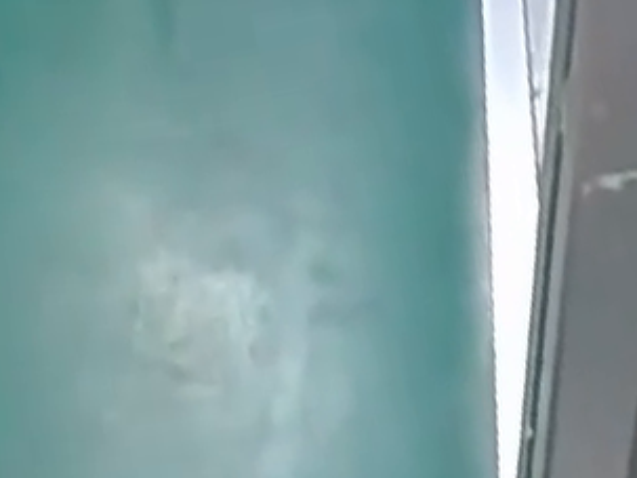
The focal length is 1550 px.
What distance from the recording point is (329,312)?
45.3 centimetres

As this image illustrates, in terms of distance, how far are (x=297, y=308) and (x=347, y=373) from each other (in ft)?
0.109

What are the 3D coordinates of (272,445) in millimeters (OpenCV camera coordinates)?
(-12, 55, 417)

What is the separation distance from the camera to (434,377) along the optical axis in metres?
0.422

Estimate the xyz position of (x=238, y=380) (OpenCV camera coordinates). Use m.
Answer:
(-0.022, 0.039, 0.432)

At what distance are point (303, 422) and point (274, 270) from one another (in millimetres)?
63

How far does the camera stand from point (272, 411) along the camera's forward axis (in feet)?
1.391

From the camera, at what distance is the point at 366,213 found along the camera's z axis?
49.3 centimetres

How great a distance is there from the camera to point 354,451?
0.406 meters

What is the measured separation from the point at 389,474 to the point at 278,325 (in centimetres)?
7.4

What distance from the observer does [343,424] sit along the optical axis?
1.360 ft

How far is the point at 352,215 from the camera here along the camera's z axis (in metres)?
0.495

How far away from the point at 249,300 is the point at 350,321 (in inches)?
1.25

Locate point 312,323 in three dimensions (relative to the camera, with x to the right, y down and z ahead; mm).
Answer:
(-2, 24, 454)

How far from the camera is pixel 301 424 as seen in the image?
0.417 m

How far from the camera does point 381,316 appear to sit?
45.0 centimetres

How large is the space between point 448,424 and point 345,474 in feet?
0.101
